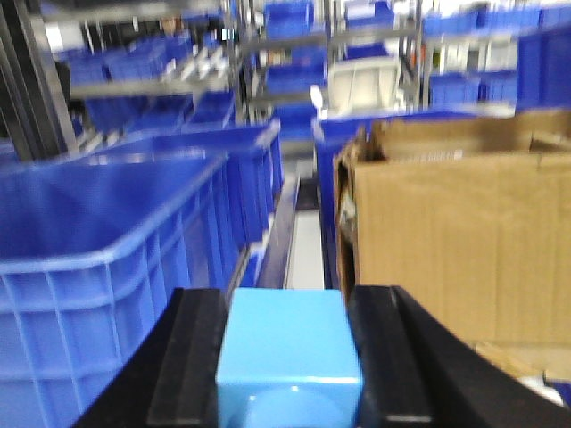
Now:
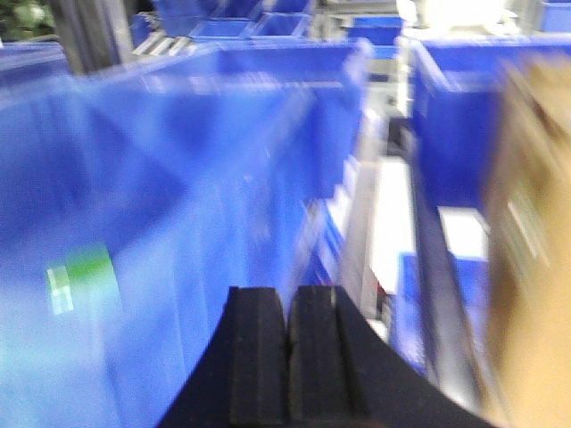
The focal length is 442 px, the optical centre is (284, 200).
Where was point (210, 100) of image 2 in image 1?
[146, 167]
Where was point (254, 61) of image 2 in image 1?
[185, 141]
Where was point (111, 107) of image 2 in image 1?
[64, 181]
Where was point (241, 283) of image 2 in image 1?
[180, 278]
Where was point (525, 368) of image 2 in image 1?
hidden
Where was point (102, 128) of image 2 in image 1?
[56, 199]
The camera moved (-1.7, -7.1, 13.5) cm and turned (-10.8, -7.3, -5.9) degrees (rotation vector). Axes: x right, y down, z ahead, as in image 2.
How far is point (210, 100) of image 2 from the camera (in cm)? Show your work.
Match in image 1: (146, 167)
Lens distortion: small
Without the rotation = (146, 167) rotated by (10.8, 7.3, 5.9) degrees = (211, 72)
Disparity in y = 72 - 100 = -28 px
Pixels from centre = 72 - 200 = -128 px
Depth = (focal length * move down - pixels from centre * move ahead) / disparity = (442 * (-7.1) - (-128) * 13.5) / (-28) = (-3138.2 - (-1728)) / (-28) = -1410.2 / (-28) = 50.4 cm
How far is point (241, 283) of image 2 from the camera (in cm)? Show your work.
Match in image 1: (180, 278)
Lens distortion: small
Without the rotation = (180, 278) rotated by (10.8, 7.3, 5.9) degrees = (236, 185)
Disparity in y = 185 - 283 = -98 px
Pixels from centre = 185 - 200 = -15 px
Depth = (focal length * move down - pixels from centre * move ahead) / disparity = (442 * (-7.1) - (-15) * 13.5) / (-98) = (-3138.2 - (-202.5)) / (-98) = -2935.7 / (-98) = 30.0 cm
